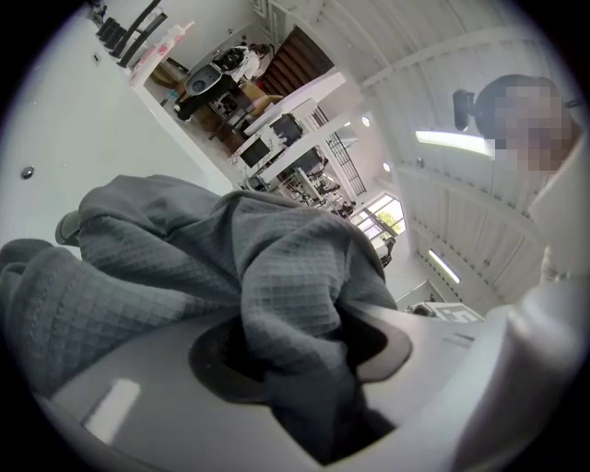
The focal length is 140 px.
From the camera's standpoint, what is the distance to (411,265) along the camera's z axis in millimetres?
4402

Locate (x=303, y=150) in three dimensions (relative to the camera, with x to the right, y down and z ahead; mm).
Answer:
(80, -1515, 2300)

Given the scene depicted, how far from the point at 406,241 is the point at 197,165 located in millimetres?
6613

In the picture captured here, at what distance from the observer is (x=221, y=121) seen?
1.781m

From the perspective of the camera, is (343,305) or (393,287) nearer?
(343,305)

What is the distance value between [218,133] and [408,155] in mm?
3698

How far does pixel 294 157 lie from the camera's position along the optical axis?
2.335 metres

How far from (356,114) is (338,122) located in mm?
400

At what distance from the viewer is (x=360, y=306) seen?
74mm

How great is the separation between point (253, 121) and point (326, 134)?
1.421 m

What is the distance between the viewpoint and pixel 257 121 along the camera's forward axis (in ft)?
6.728

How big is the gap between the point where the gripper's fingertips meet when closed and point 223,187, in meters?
0.292

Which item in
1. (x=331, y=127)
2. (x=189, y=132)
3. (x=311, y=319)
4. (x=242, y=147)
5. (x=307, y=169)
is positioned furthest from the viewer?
(x=307, y=169)

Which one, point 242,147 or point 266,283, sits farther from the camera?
point 242,147

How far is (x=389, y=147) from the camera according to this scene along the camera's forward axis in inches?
92.13

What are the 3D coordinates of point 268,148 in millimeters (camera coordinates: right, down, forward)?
(-453, -1266, 1848)

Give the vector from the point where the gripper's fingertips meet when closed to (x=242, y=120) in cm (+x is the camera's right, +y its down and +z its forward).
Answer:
(-104.9, -215.9, 192.7)

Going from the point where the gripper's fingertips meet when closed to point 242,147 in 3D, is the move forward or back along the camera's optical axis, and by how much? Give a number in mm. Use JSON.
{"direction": "forward", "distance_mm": 1670}

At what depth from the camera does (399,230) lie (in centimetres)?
560.6

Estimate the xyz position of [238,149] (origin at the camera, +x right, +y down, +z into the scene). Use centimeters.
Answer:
(-90.6, -125.5, 178.3)

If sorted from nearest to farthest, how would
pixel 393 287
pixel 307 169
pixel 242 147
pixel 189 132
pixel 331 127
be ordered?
1. pixel 189 132
2. pixel 242 147
3. pixel 331 127
4. pixel 307 169
5. pixel 393 287

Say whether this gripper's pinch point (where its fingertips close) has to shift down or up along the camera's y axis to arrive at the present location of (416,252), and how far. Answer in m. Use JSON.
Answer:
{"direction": "down", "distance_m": 0.661}

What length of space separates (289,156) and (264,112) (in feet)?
3.310

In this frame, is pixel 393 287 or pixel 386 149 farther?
pixel 393 287

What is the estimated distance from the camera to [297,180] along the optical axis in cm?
281.5

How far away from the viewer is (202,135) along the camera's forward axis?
1471 millimetres

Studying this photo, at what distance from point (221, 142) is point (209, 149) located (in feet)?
2.215
